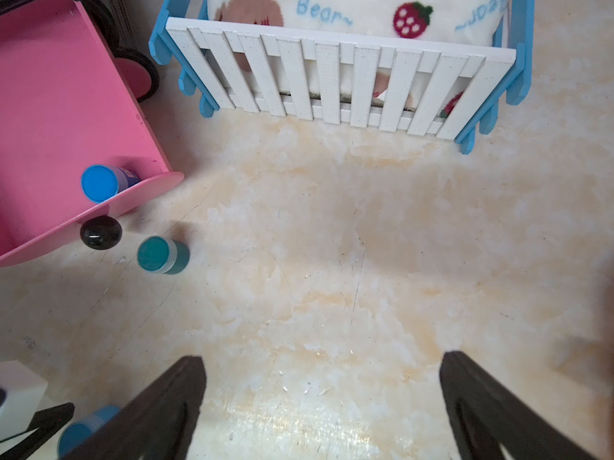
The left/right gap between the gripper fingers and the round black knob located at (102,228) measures twenty centimetres to the left.
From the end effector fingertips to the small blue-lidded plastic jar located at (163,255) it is twenty-one centimetres.
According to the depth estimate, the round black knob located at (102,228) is twenty-four centimetres from the camera.
